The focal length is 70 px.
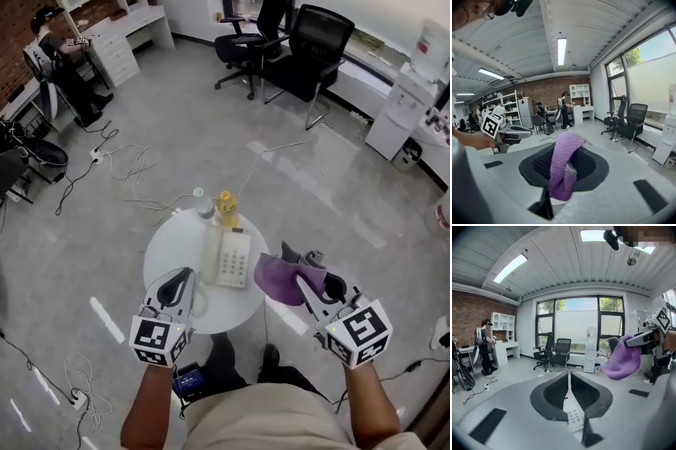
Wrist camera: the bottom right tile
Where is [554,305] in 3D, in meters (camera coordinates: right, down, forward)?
(-0.399, -1.365, 2.549)

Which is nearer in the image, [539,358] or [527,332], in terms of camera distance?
[539,358]

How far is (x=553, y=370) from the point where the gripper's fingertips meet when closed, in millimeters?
2089

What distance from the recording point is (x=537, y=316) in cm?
287.6

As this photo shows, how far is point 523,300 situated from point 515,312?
759mm

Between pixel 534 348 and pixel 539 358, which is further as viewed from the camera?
pixel 534 348

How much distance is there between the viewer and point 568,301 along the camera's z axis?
7.987 ft

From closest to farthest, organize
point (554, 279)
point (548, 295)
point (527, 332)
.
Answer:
point (554, 279)
point (548, 295)
point (527, 332)

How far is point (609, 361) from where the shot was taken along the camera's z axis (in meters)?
0.185

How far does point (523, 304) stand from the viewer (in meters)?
2.785

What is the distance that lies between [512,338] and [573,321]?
2823 mm

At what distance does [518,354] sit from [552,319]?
7.150 feet

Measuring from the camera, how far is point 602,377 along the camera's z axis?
4.873 ft

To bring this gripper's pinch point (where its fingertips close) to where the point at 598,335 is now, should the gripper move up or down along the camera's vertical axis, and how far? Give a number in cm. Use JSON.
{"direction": "up", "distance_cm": 15.5}

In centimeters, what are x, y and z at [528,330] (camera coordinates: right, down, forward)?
(-155.3, -31.8, 272.6)

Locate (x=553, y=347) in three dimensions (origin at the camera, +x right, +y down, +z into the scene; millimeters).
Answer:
(-422, 403, 2661)

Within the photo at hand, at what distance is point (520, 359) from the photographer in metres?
2.554

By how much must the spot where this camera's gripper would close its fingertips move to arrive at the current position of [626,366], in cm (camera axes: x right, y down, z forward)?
(17.4, 3.2, 3.2)

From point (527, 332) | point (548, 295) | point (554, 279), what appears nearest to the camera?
point (554, 279)

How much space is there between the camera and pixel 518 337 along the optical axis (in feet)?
9.739

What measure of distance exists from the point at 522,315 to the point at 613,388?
424.0 cm

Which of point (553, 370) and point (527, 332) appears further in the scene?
point (527, 332)

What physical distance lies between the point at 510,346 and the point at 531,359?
1024mm

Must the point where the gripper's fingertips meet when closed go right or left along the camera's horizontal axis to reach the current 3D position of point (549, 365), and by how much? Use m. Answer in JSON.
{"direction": "left", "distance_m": 0.440}

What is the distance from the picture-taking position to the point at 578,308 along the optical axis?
2.340 meters

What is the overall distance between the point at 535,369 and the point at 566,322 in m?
1.995

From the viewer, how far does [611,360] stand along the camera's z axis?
0.180 meters
